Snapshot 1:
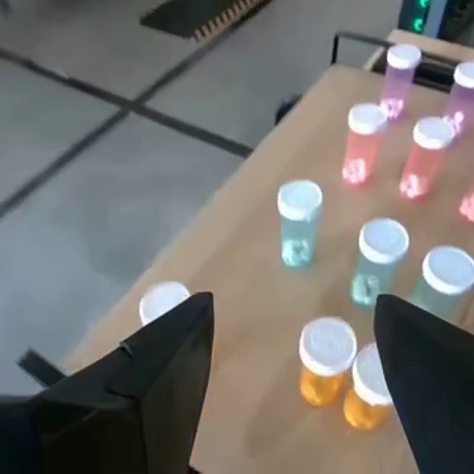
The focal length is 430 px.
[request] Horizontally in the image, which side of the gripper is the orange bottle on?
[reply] right
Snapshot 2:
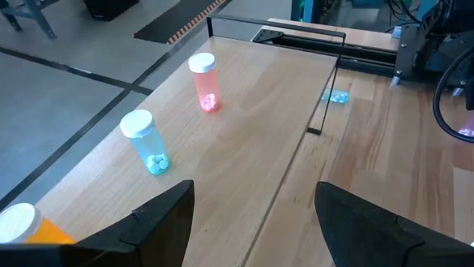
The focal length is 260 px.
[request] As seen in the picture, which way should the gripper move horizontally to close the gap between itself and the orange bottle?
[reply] left
